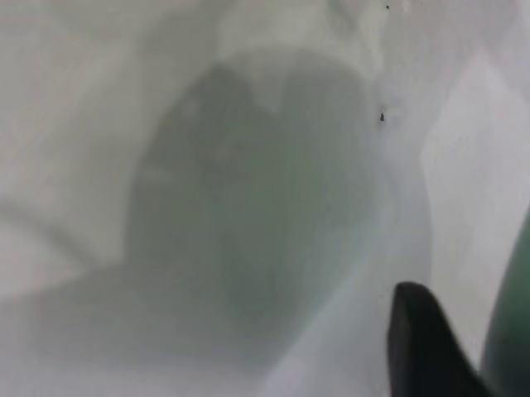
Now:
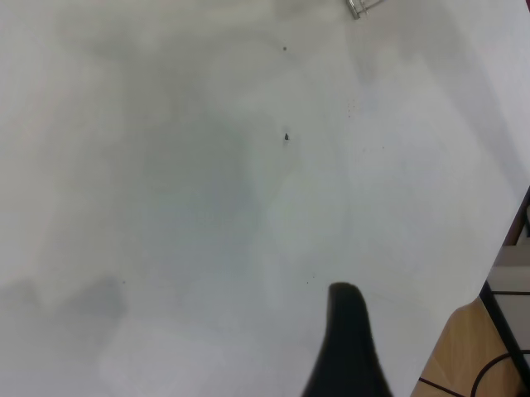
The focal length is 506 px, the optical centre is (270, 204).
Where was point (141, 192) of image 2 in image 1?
[220, 175]
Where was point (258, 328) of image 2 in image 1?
[337, 351]
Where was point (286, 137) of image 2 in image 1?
[382, 118]
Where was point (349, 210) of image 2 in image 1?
[437, 210]
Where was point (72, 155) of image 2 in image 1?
[142, 120]
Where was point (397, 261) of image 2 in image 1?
[479, 272]
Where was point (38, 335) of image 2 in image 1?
[87, 361]
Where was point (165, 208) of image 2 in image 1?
[246, 198]
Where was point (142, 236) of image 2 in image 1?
[218, 232]
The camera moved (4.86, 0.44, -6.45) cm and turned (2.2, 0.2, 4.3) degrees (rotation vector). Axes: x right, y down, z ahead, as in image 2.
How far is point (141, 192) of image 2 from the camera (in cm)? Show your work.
Same point in image 1: (220, 175)
Lens distortion: small
Corrected for the turn = (220, 175) rotated by (-2.2, -0.2, -4.3) degrees = (217, 198)
Shift in x = 217 - 141 = 76 px
Pixels from centre = 217 - 270 = -53 px
Depth = (focal length · move right - pixels from centre · move ahead) / shift = (506 · 4.86 - (-53) · (-6.45)) / 76 = (2459.16 - 341.85) / 76 = 2117.31 / 76 = 27.9 cm
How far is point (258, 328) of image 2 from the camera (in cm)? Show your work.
Same point in image 1: (337, 351)
Lens distortion: small
Corrected for the turn = (337, 351) rotated by (-2.2, -0.2, -4.3) degrees = (348, 367)
Shift in x = 348 - 258 = 90 px
Pixels from centre = 348 - 270 = 78 px
Depth = (focal length · move right - pixels from centre · move ahead) / shift = (506 · 4.86 - 78 · (-6.45)) / 90 = (2459.16 - (-503.1)) / 90 = 2962.26 / 90 = 32.9 cm
